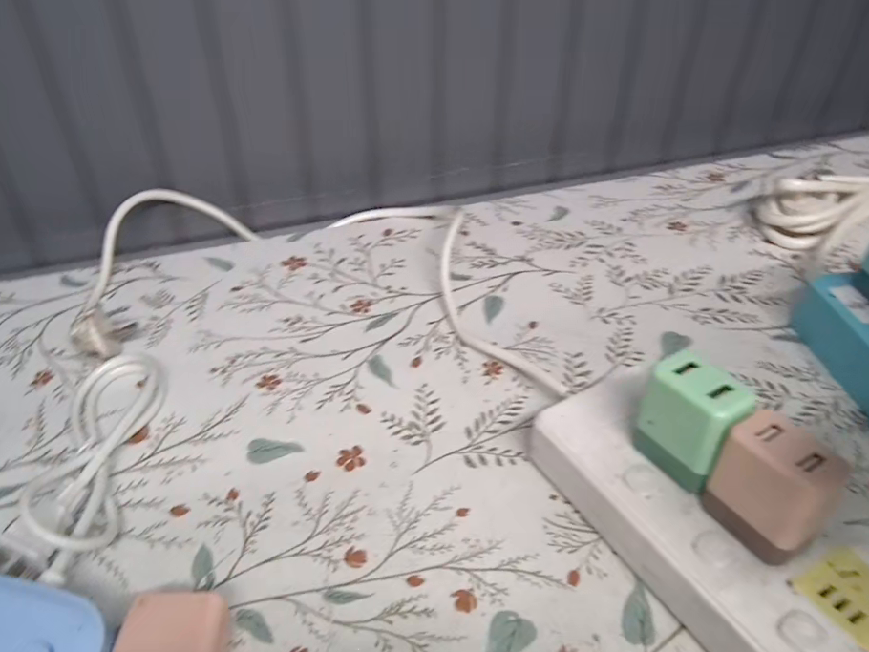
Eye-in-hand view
If I flick the green plug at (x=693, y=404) sideways toward whichever left-or-right border of the image is farthest, does it go right or left? -> left
Say the green plug is blown leftward. Does it drift toward the middle or the edge of the image? -> the middle
